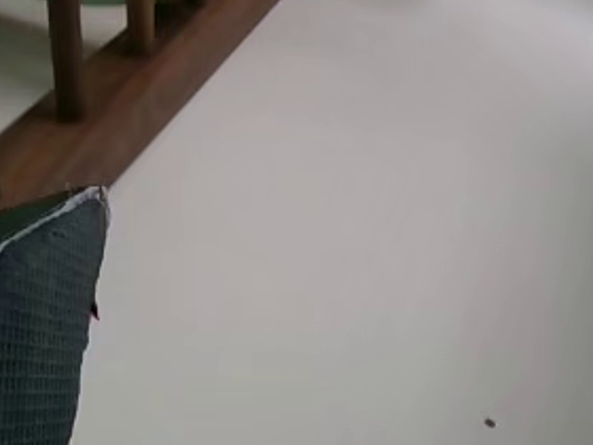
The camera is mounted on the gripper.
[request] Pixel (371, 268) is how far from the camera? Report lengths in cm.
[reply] 21.6 cm.
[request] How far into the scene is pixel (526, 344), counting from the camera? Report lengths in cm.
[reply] 20.1 cm.
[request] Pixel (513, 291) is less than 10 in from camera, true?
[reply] Yes.
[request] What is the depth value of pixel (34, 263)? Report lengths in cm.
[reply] 8.2 cm.
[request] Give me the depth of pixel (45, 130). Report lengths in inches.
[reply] 8.4 in.
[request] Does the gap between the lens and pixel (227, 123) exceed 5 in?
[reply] Yes.
